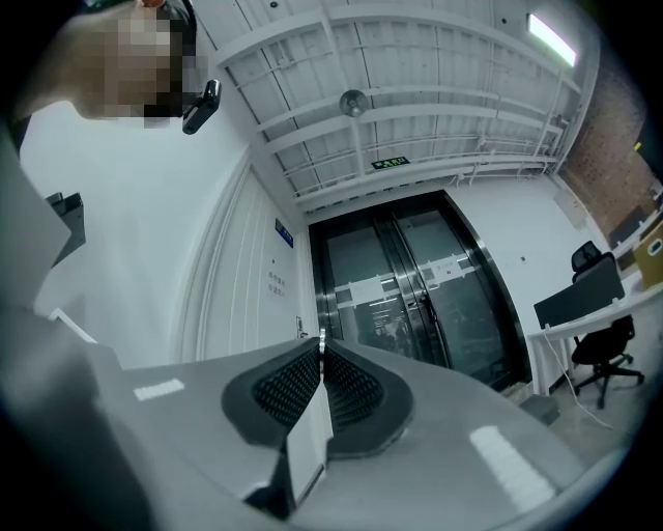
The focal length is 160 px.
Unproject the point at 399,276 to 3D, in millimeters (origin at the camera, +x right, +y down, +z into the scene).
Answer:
(659, 140, 1421)

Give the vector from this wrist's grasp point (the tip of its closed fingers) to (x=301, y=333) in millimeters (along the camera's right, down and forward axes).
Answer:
(-192, 445, 912)

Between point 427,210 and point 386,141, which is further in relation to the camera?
point 427,210

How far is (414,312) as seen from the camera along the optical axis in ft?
4.069

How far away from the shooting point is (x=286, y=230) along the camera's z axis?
48.21 inches

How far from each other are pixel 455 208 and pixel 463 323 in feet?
4.047

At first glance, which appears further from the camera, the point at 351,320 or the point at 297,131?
the point at 351,320

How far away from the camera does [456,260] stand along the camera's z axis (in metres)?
1.331

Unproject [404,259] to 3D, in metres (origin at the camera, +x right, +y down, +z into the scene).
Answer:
(0.745, -0.020, 1.486)

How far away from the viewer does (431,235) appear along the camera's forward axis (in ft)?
5.018

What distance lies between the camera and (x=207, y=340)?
14.84 inches

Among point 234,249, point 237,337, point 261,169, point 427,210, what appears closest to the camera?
point 237,337

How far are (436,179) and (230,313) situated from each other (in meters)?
2.500

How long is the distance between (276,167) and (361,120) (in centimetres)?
82.4

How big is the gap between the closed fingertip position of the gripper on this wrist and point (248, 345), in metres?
0.605

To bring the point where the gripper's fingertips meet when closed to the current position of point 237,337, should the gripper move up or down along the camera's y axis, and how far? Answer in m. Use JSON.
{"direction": "down", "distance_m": 0.230}

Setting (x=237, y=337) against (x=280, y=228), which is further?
(x=280, y=228)

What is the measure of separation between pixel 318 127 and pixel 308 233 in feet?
3.529

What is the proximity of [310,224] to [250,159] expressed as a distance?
1.128 m

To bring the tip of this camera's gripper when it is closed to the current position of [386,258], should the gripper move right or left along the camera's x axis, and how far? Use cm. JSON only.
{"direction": "right", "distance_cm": 58.8}

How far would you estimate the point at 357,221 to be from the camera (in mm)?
1884

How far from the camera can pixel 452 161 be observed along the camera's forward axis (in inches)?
49.10

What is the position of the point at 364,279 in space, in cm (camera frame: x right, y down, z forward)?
(33.3, 17.6, 152.3)

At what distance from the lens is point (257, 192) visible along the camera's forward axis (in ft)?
2.952

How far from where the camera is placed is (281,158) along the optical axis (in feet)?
4.343

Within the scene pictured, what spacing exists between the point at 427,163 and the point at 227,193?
176.3cm

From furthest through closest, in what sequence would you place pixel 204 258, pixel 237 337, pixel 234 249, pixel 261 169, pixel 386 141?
pixel 386 141, pixel 261 169, pixel 234 249, pixel 237 337, pixel 204 258
